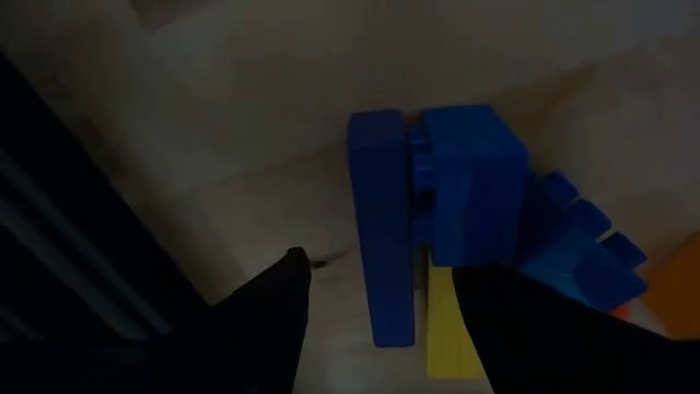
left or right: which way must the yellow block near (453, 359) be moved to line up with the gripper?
left
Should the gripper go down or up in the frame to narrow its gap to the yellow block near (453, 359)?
down
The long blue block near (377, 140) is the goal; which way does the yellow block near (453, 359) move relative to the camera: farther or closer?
closer
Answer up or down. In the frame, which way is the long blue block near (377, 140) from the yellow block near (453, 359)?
up
